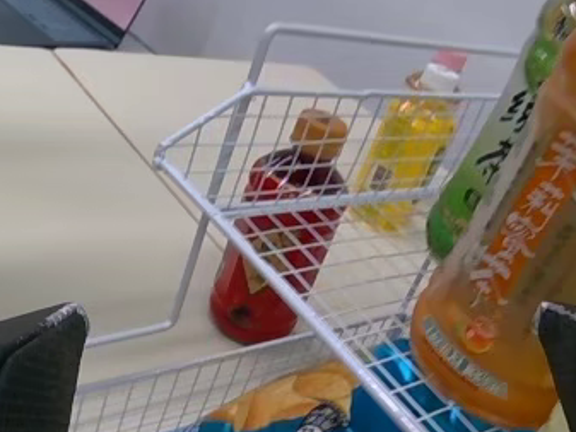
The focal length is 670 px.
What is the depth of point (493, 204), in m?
0.197
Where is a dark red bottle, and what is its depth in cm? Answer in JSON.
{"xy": [248, 309], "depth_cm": 41.8}
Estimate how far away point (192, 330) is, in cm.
43.2
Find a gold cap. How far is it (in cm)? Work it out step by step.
Position in the image: (320, 132)
Endpoints: (296, 122), (342, 145)
Size in pixels = √((342 - 296)² + (145 - 122)²) = 51 px
Real size ≈ 2.9 cm
Depth = focal length × real size / size in pixels = 670 × 2.9 / 51 = 38.1 cm
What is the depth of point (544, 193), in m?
0.179
